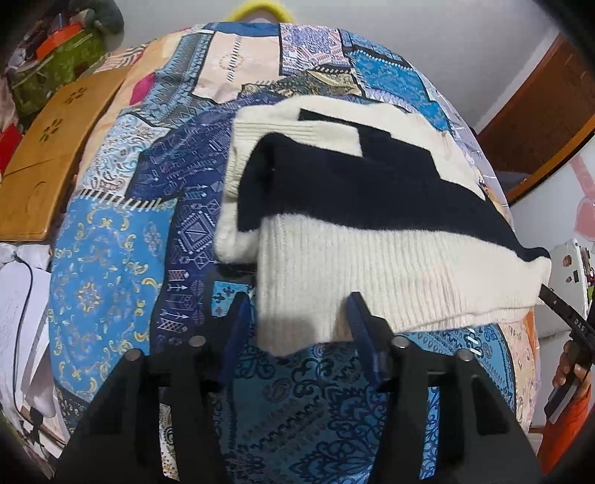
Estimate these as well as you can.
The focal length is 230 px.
Input: Which lies at the greater depth: the surface at (395, 195) or the surface at (188, 185)? Reply in plain English.
Output: Of the surface at (395, 195) and the surface at (188, 185), the more distant from the viewpoint is the surface at (188, 185).
Input: Find which of the surface at (106, 183) and the surface at (378, 283) lies farther from the camera. Reply in plain English.
Output: Ranking the surface at (106, 183) and the surface at (378, 283) by depth, the farther comes out as the surface at (106, 183).
Input: i need the depth for the surface at (179, 233)
(Unit: cm) Reply in plain English.
Output: The surface at (179, 233) has a depth from the camera of 16.4 cm.
Input: If I'm looking through this camera, how far away is the surface at (417, 97) (cm)? Reply in plain English.
Output: Relative to the camera, the surface at (417, 97) sits at a depth of 44.0 cm.
Input: Along the viewing direction, how far away is the surface at (135, 325) (cm)? Reply in plain English.
Output: The estimated depth of the surface at (135, 325) from the camera is 13.3 cm.
Input: Kindly provide the distance between the surface at (179, 233) and the surface at (378, 283). (Unit: cm) Reply in plain English.
Output: As the crow flies, the surface at (179, 233) to the surface at (378, 283) is 14.8 cm.
